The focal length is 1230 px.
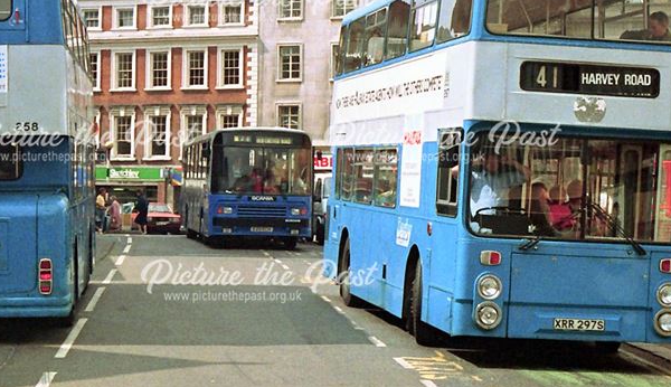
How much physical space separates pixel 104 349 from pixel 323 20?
170 feet

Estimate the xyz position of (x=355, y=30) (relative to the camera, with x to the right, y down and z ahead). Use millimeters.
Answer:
(291, -2413, 18278)

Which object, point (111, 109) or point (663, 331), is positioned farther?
point (111, 109)

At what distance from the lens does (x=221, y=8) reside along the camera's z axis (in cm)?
6645

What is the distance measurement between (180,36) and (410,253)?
54186 millimetres

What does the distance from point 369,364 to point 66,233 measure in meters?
3.71

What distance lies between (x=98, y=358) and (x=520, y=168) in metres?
4.60

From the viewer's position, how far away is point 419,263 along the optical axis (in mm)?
13867

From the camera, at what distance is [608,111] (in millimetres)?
12292

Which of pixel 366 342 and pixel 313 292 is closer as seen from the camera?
pixel 366 342

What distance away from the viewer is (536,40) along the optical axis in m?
12.3

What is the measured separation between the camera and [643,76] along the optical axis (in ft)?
40.7

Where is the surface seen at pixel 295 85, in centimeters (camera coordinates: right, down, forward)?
(-208, -565, 6450)

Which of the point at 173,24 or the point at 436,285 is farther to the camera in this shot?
the point at 173,24

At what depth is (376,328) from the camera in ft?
51.3

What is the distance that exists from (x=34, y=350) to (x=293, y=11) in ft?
173

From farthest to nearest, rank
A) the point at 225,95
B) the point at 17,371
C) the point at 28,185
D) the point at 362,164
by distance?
the point at 225,95, the point at 362,164, the point at 28,185, the point at 17,371

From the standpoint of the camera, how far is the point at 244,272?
965 inches

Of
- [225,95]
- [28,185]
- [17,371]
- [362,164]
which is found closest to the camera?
[17,371]

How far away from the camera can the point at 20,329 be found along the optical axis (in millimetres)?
14888

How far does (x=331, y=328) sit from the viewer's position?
50.7ft

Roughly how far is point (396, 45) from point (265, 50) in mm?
49957

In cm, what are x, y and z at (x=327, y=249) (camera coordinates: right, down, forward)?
(-14, 92, 2018)
